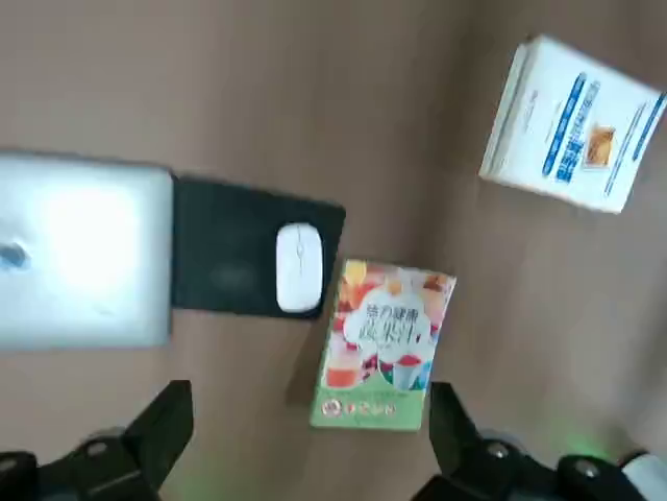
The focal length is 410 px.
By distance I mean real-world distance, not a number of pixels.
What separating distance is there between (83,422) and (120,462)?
1.653 ft

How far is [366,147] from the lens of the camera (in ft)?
1.63

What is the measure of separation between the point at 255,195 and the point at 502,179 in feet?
1.04

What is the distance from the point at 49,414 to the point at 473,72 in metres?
0.67

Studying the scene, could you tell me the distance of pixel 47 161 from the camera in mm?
391

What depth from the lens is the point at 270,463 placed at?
601 millimetres

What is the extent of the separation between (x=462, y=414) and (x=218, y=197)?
0.40m

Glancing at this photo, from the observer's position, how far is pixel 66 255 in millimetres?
420

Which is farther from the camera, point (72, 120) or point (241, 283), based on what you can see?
point (241, 283)

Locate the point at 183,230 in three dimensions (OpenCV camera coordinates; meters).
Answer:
(-0.172, -0.030, 0.458)

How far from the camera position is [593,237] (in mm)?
663

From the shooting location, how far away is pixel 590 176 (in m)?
0.56

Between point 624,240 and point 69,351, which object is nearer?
point 69,351

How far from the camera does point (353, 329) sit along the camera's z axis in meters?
0.55

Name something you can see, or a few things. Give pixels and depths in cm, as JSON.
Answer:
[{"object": "laptop", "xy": [83, 251], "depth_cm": 42.4}, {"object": "book", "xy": [384, 344], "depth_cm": 57.4}]

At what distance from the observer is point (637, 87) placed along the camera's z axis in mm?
543

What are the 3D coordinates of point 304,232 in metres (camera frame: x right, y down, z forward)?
(-0.036, -0.029, 0.482)

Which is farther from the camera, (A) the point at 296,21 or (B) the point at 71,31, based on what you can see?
(A) the point at 296,21
